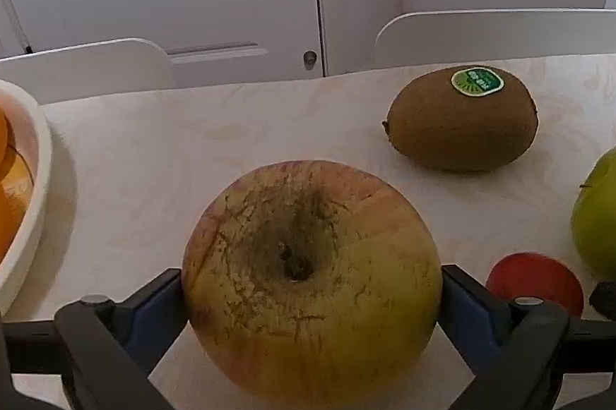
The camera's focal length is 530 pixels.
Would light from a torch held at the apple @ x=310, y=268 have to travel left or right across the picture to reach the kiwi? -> right
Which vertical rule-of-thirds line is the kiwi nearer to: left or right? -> right
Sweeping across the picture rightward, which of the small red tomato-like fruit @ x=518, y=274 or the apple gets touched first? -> the apple
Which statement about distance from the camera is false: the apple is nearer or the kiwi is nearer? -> the kiwi is nearer
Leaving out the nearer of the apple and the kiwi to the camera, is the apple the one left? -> no
